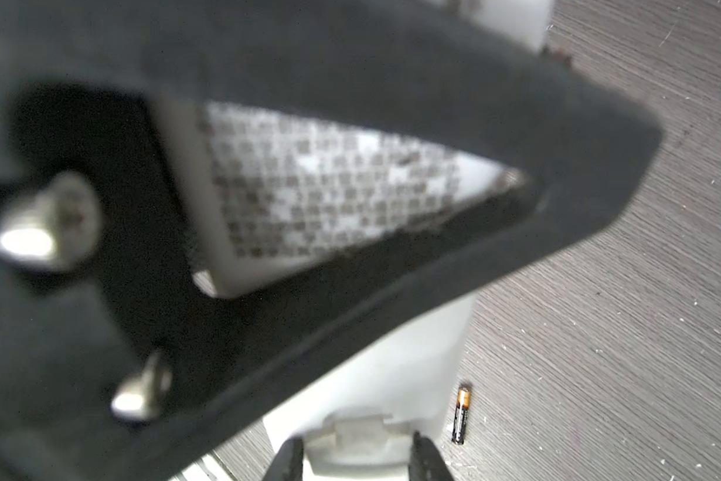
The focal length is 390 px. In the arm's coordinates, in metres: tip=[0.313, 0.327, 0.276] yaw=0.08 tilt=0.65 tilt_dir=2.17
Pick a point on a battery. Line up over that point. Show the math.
Battery: pixel (461, 409)
Going straight down, the gripper lands at: (355, 457)
Offset right in the picture ≈ -0.004 m
Offset up in the picture ≈ -0.069 m, ignoring height (the point only appears above the landing spot because of the viewpoint)
Picture right, in the arm's axes = (cos(yaw), sin(yaw)) = (cos(0.08), sin(0.08)) = (0.997, 0.080)
Picture up, in the arm's axes = (-sin(yaw), cos(yaw)) = (-0.080, 0.997)
Move = offset right × picture right + offset up × picture up = -0.004 × (0.997, 0.080) + (-0.069) × (-0.080, 0.997) = (0.002, -0.069) m
New position = tip + move = (0.313, 0.327) + (0.002, -0.069) = (0.315, 0.258) m
Length of the move = √(0.002² + (-0.069)²) = 0.069 m
Already lined up (within 0.02 m)? 0.069 ≥ 0.02, so no
